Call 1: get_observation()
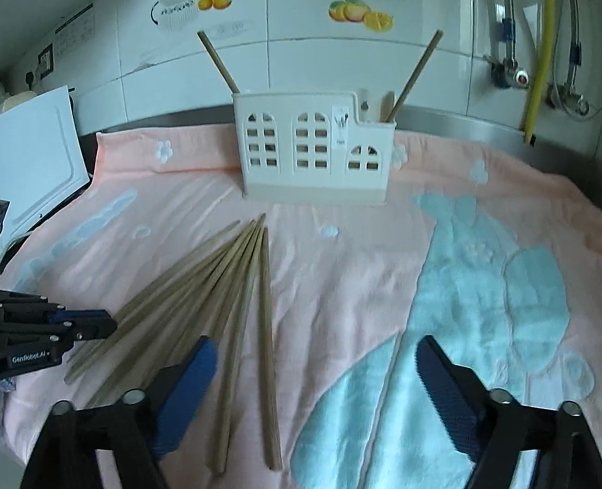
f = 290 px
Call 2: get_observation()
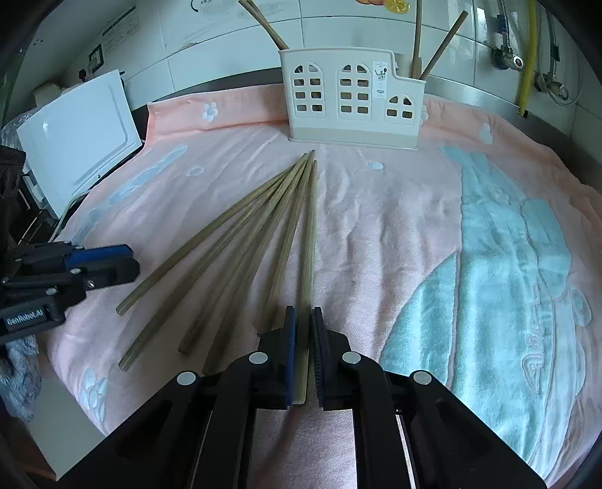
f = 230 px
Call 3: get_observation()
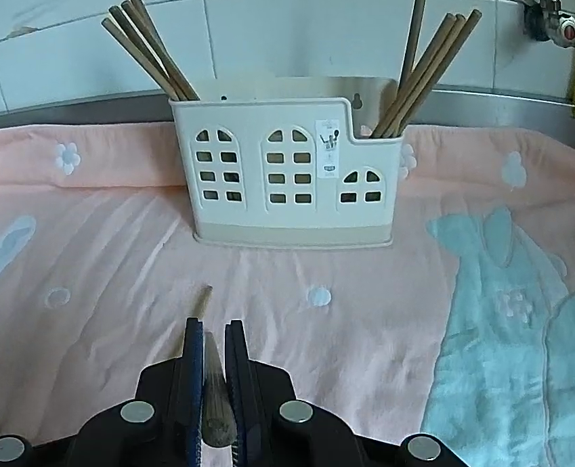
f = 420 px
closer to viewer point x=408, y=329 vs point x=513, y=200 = point x=408, y=329
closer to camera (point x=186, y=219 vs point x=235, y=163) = point x=235, y=163
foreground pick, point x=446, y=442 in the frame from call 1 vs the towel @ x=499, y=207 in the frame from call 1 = point x=446, y=442 in the frame from call 1
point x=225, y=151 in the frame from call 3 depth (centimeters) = 34.1
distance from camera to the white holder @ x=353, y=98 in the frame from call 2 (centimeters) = 24.2
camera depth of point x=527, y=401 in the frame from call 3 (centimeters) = 23.6
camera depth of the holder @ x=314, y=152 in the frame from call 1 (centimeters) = 32.3
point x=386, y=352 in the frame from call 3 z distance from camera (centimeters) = 28.5
